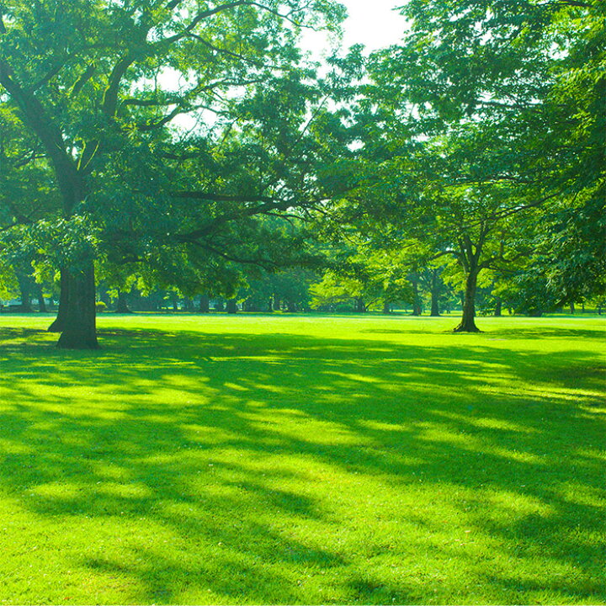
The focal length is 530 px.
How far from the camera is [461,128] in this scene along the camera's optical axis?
14031mm

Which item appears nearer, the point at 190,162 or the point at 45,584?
the point at 45,584

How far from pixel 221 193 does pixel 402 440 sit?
1667 centimetres

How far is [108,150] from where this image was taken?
18969 mm

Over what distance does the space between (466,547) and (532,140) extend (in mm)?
9733

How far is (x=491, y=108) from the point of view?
521 inches

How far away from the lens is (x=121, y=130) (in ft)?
64.3

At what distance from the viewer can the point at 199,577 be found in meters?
3.98

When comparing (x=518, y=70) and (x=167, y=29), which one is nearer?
(x=518, y=70)

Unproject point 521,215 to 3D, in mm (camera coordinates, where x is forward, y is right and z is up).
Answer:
(16062, 6670, 2686)

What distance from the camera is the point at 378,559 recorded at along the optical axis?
14.0 ft

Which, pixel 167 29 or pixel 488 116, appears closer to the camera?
pixel 488 116

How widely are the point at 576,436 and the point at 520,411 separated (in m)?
1.92

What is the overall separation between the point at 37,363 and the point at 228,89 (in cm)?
1367

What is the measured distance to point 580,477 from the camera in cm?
629

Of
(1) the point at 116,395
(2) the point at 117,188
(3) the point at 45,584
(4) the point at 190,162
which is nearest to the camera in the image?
(3) the point at 45,584

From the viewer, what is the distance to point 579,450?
7.40m

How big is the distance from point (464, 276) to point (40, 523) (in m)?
38.7

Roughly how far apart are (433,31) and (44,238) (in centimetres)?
1376

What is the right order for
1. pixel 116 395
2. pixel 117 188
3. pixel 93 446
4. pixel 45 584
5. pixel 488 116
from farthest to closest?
pixel 117 188 > pixel 488 116 > pixel 116 395 > pixel 93 446 > pixel 45 584

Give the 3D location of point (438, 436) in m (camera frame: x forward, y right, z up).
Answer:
(8.08, 2.09, -2.05)

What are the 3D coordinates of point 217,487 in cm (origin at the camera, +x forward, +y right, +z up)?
(575, -93, -202)

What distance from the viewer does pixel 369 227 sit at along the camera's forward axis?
69.5 feet
